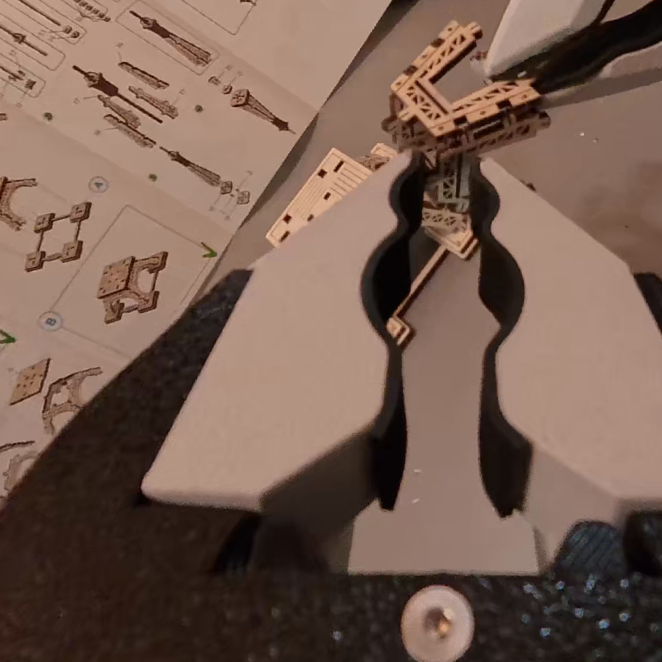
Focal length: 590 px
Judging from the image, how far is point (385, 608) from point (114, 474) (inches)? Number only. 1.4
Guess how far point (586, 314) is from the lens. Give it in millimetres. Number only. 84
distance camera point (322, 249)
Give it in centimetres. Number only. 10.3
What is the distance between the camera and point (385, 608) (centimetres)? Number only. 5.6
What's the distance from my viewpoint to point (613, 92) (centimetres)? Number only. 11.8
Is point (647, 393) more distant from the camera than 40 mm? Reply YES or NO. YES
